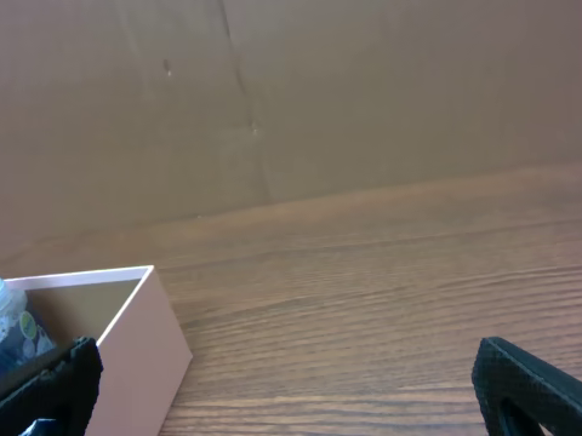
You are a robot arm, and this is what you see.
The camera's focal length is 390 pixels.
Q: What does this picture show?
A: It shows a wood-grain surface in front of a plain brownish backdrop, with an open box holding something clear and bluish at the left and black gripper fingers at the lower edges.
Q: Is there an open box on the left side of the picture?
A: Yes, there is.
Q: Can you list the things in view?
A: An open box with something clear and bluish inside, a wood-grain surface, a plain brownish wall or panel, and two black gripper fingers.
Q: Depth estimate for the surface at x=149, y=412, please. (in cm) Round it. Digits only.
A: 29
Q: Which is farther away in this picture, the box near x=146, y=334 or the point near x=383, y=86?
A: point near x=383, y=86
